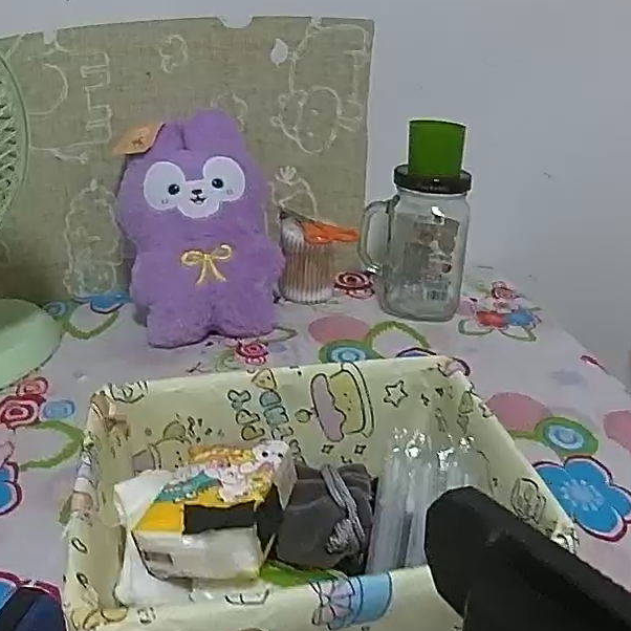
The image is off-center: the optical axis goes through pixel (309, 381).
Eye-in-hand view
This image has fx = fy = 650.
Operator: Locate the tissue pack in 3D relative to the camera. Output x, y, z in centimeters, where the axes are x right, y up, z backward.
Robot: (-4.6, -4.5, -24.0)
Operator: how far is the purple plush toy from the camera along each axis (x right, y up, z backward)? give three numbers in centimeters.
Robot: (-10.4, 15.1, -53.3)
